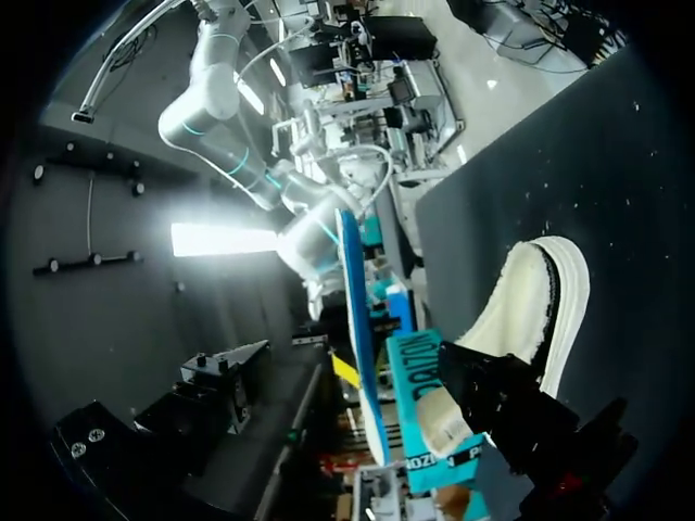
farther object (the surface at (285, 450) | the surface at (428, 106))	surface at (285, 450)
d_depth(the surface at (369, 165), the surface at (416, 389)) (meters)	4.18
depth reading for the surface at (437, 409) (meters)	0.19
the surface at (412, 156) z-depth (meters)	2.95
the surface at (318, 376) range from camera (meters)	4.98
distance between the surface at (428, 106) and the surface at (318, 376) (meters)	5.45
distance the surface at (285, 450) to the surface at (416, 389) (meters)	3.74
